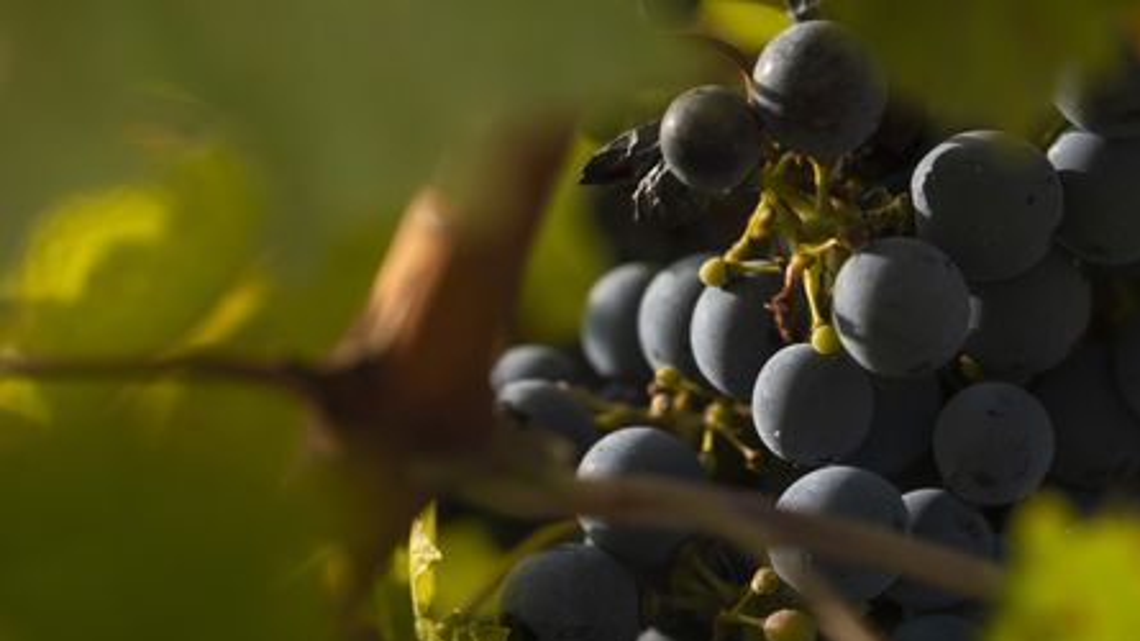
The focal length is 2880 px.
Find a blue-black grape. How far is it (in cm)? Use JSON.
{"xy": [987, 203], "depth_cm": 29.7}
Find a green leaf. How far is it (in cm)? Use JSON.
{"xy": [1123, 591], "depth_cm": 19.4}
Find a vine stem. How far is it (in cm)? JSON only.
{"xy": [815, 591], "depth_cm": 21.8}
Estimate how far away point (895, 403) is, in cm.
31.8
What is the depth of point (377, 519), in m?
0.231
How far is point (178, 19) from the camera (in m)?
0.200
